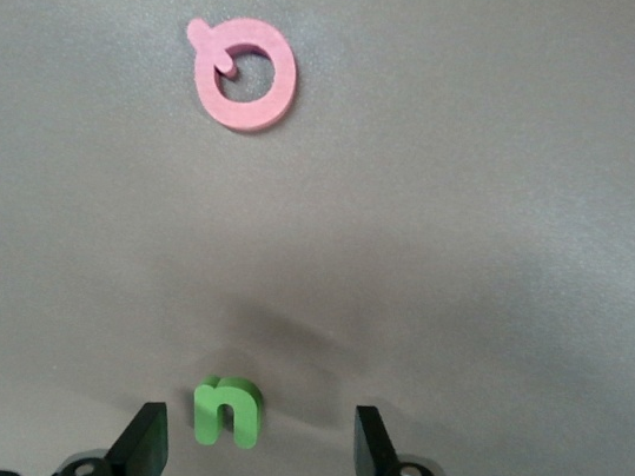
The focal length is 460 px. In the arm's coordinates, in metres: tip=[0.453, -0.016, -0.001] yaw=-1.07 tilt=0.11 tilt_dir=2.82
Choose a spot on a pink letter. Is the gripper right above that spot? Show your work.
Pink letter: pixel (249, 71)
Spot straight below the gripper: (260, 436)
Gap right in the image: about 0.000 m
Gap up in the image: about 0.127 m
Image right, in the arm's axes = (cos(yaw), sin(yaw)) = (cos(-1.07), sin(-1.07)) = (0.480, -0.877)
Image up, in the arm's axes = (-sin(yaw), cos(yaw)) = (0.877, 0.480)
Move = gap right * image right + gap up * image up = 0.000 * (0.480, -0.877) + 0.127 * (0.877, 0.480) = (0.111, 0.061) m
Goal = tip + move = (0.453, -0.016) + (0.111, 0.061) = (0.564, 0.045) m
Length of the move = sqrt(0.111^2 + 0.061^2) = 0.127 m
Lined up (within 0.02 m)? 0.127 >= 0.02, so no
